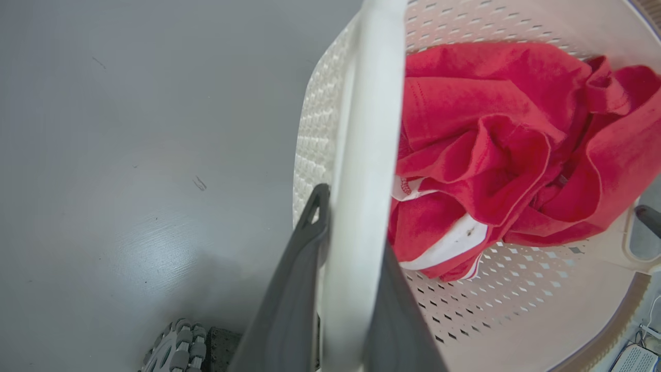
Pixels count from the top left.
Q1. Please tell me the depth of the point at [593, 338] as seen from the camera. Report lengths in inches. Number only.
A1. 7.0

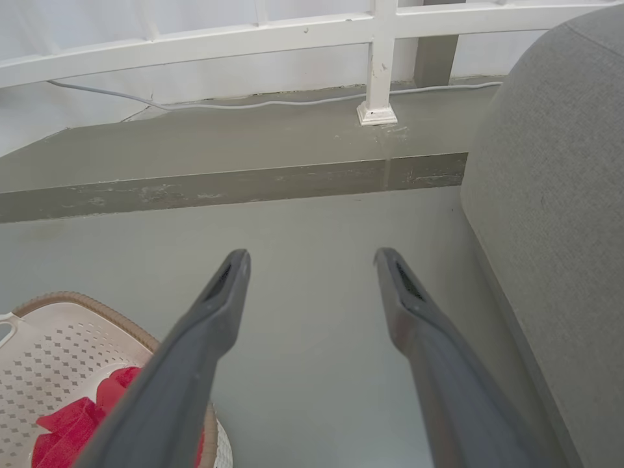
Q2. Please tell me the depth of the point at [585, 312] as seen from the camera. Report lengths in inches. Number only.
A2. 8.7

